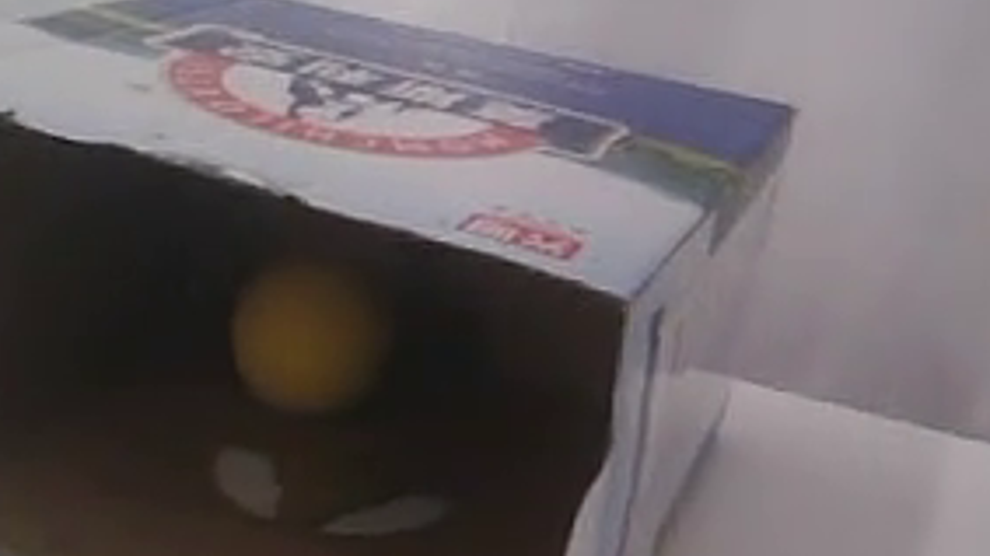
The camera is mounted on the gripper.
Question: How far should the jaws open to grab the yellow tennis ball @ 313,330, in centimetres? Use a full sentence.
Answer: To grasp the yellow tennis ball @ 313,330, the gripper must open about 5.7 centimetres.

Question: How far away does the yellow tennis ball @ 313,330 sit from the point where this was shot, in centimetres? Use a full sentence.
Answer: The camera is separated from the yellow tennis ball @ 313,330 by 61.8 centimetres.

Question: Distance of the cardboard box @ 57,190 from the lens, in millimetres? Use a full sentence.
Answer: In this image, the depth of the cardboard box @ 57,190 is roughly 566 millimetres.

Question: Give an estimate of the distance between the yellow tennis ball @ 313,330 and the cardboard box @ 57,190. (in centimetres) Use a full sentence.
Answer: Measured point to point, the yellow tennis ball @ 313,330 and the cardboard box @ 57,190 are 10.2 centimetres apart.

